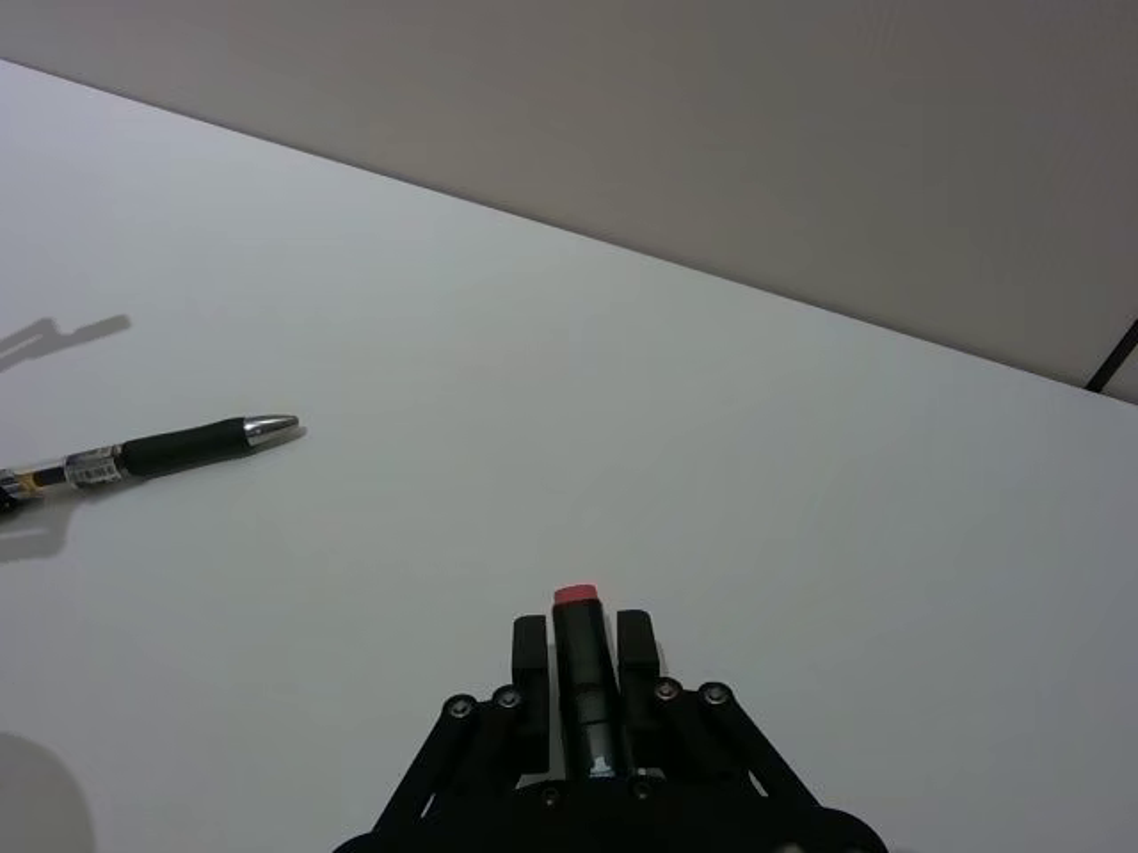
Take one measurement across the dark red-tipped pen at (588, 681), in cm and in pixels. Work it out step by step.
Real size ≈ 1.2 cm
Edge pixels: (559, 684), (616, 679)
Size in the image = √((616 - 559)² + (684 - 679)²) = 57 px
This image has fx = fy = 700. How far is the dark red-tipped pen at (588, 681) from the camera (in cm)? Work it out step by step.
Depth = focal length × real size / size in the image = 700 × 1.2 / 57 = 14.7 cm
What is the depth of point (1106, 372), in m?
0.23
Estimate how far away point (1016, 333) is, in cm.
23.6
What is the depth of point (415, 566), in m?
0.21
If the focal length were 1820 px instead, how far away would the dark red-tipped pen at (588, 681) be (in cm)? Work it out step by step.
Depth = focal length × real size / size in the image = 1820 × 1.2 / 57 = 38.3 cm
